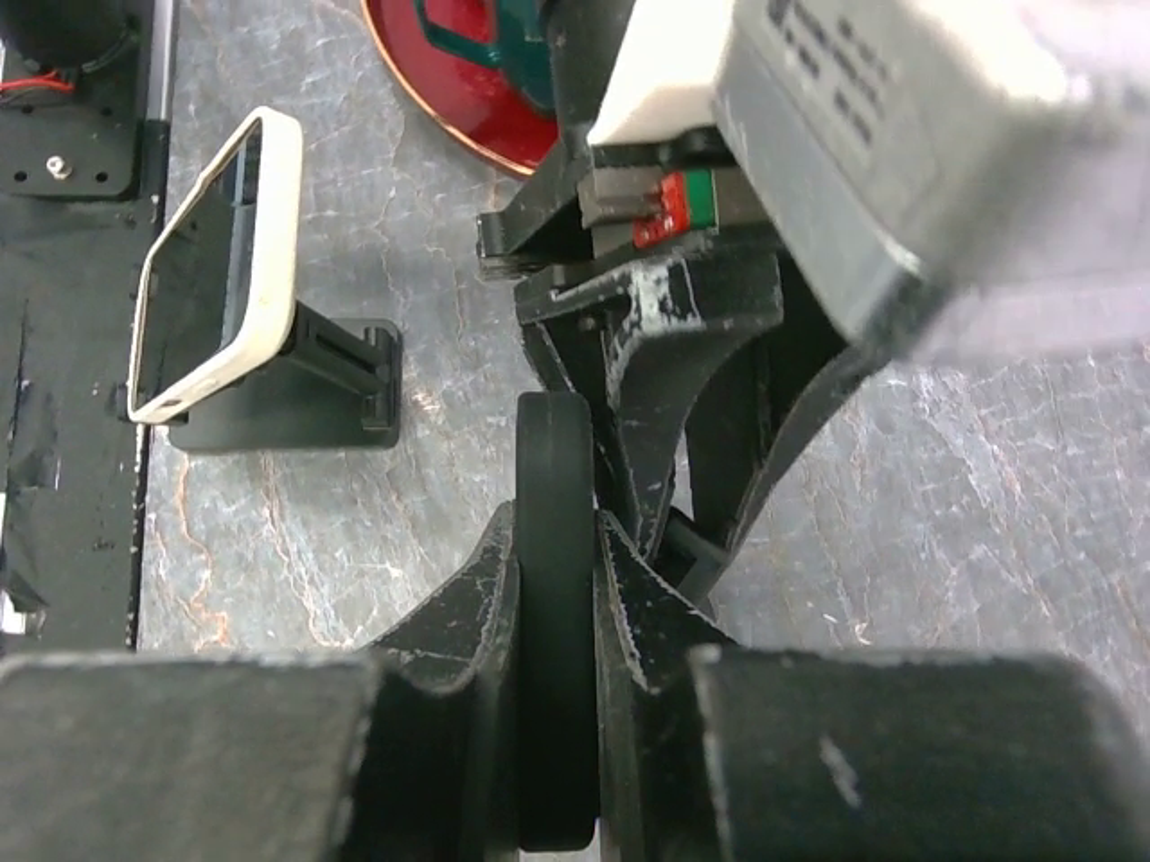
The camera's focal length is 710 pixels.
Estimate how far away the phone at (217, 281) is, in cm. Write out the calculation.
True size ~ 8.5 cm
Opposite edges: (205, 397), (234, 133)
Size in pixels = sqrt((234 - 205)**2 + (397 - 133)**2) = 266 px
Distance = focal length * true size / size in pixels = 710 * 8.5 / 266 = 22.7 cm
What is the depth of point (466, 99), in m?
0.405
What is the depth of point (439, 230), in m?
0.398
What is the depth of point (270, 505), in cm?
35.9
